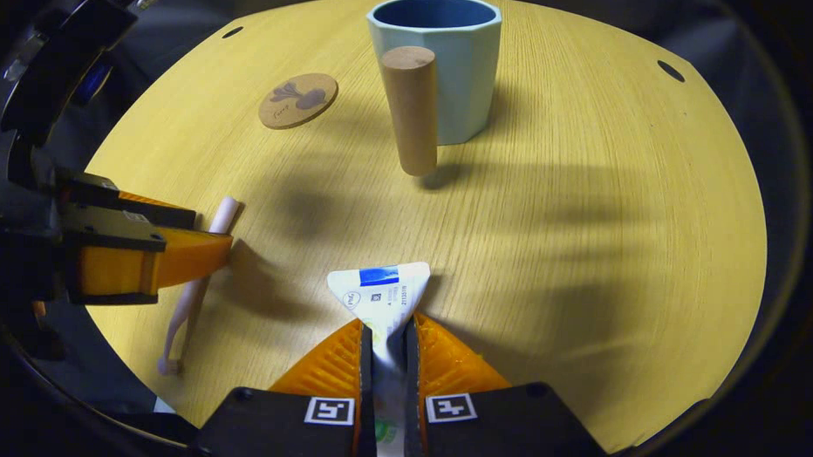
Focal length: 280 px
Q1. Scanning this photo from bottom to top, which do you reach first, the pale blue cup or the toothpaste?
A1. The toothpaste

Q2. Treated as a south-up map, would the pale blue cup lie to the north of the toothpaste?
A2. No

